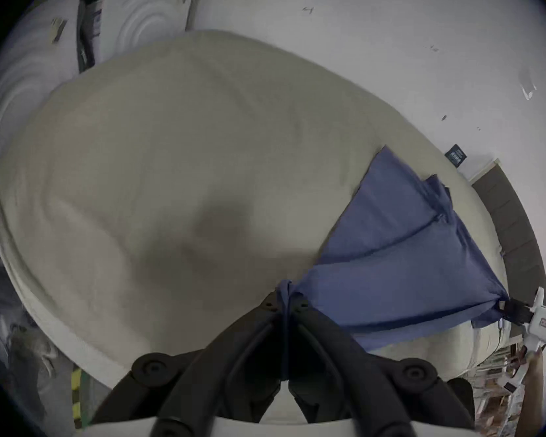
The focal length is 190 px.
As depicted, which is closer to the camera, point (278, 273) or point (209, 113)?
point (278, 273)

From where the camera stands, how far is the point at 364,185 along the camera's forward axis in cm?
25.9

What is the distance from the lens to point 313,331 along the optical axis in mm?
69

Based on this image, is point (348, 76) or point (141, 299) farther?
point (348, 76)

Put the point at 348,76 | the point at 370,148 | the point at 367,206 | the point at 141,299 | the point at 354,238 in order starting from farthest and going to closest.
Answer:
the point at 348,76, the point at 370,148, the point at 367,206, the point at 354,238, the point at 141,299

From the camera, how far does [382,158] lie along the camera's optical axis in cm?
31.5

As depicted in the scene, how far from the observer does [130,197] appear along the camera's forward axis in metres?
0.15

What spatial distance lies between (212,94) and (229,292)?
30.0 cm

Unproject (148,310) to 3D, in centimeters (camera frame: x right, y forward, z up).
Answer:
(-10.1, 11.7, -7.4)

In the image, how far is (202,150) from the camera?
200 mm

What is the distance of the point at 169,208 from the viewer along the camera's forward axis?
15.9 cm

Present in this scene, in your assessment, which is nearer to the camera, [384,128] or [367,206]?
[367,206]

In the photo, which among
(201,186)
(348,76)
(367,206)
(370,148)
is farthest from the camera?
(348,76)

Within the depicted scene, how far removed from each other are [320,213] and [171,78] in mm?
368

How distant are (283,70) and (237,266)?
538 mm

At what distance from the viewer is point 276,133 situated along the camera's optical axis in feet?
0.83

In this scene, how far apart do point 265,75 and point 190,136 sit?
301mm

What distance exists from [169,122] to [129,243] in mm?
166

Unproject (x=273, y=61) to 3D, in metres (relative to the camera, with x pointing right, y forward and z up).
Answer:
(-0.009, 0.459, 0.500)

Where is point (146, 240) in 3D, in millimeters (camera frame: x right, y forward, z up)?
(-111, 140, -20)

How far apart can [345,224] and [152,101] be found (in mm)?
340

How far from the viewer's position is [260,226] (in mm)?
180

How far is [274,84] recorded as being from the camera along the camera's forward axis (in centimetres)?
34.5
